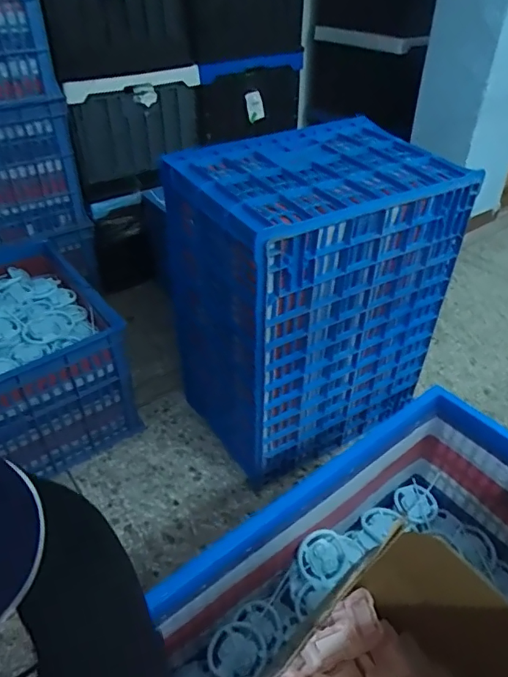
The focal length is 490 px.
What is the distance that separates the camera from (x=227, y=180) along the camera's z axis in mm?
1075

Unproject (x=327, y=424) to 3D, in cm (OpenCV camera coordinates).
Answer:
(21.2, 24.7, 139.6)

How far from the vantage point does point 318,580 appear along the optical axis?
0.978m

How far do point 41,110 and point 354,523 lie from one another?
147.6 centimetres

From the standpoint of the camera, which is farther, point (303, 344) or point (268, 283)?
point (303, 344)

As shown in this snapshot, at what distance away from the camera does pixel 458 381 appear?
1.768m

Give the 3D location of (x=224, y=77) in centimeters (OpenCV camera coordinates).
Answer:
(-11.8, -104.1, 194.0)

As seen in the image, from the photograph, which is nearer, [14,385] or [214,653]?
[214,653]

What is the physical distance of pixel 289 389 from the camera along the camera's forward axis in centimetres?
118.2

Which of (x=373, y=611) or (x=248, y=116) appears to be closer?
(x=373, y=611)

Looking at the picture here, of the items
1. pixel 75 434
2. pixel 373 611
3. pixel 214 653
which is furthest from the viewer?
pixel 75 434

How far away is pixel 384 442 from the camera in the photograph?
1024 mm

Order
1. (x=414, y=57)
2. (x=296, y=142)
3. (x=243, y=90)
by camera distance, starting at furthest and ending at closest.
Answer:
(x=414, y=57), (x=243, y=90), (x=296, y=142)

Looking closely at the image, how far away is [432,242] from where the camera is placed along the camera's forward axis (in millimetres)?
1154

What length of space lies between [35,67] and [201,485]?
4.345 ft

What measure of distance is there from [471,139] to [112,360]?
2.067 m

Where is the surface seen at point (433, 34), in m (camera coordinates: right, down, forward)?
(0.871, -1.478, 2.367)

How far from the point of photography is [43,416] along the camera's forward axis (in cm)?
135.2

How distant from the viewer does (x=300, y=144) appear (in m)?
1.244

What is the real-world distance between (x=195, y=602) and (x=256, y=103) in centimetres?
196.6

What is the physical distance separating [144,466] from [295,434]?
0.500 meters

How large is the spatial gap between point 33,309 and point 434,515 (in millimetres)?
1241

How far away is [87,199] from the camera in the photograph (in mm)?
1924
